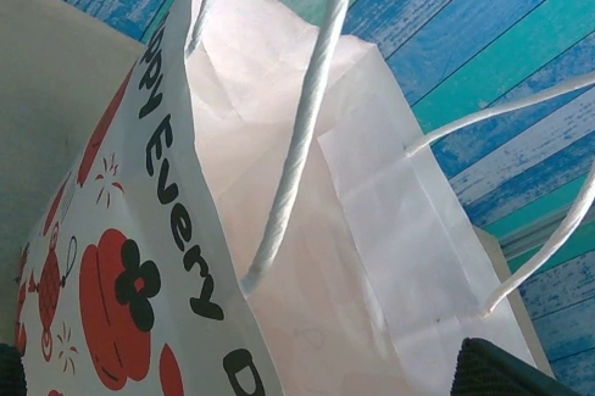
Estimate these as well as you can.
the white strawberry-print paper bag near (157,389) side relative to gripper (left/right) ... Left.
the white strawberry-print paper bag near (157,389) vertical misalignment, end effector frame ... 5 cm down.
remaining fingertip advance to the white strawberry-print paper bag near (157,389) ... 4 cm.
